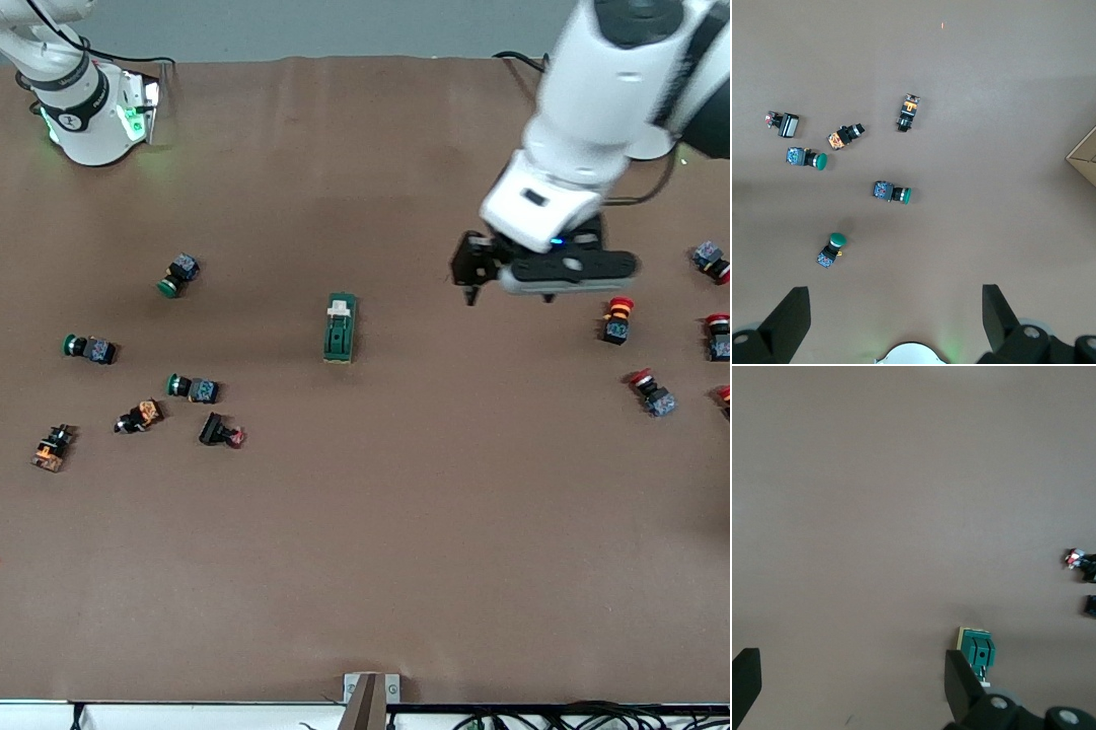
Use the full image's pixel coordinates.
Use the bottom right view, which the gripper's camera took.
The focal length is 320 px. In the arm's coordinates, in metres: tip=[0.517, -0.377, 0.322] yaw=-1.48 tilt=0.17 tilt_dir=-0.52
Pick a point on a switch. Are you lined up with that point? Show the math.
Switch: pixel (976, 648)
Going straight down, the gripper lands at: (846, 598)
Gap right in the image ≈ 0.194 m
Gap up in the image ≈ -0.077 m
Image right, in the arm's axes = (cos(yaw), sin(yaw)) = (cos(-1.48), sin(-1.48)) = (0.091, -0.996)
Image up, in the arm's axes = (-sin(yaw), cos(yaw)) = (0.996, 0.091)
Move = gap right × image right + gap up × image up = 0.194 × (0.091, -0.996) + (-0.077) × (0.996, 0.091) = (-0.059, -0.200) m
Target = tip + move = (0.517, -0.377) + (-0.059, -0.200) = (0.458, -0.577) m
Distance to move = √((-0.059)² + (-0.200)²) = 0.209 m
Lined up (within 0.02 m)? 0.209 ≥ 0.02, so no
